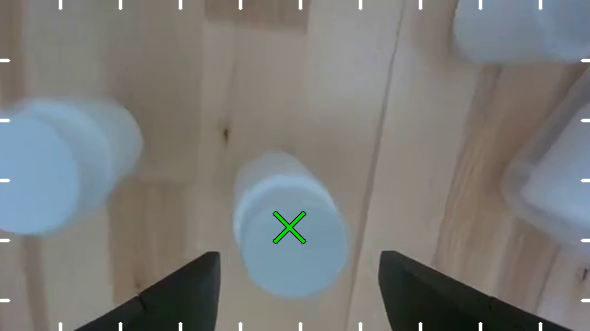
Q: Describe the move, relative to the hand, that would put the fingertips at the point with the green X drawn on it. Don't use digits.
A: left four millimetres, then up eight millimetres, then forward ten millimetres
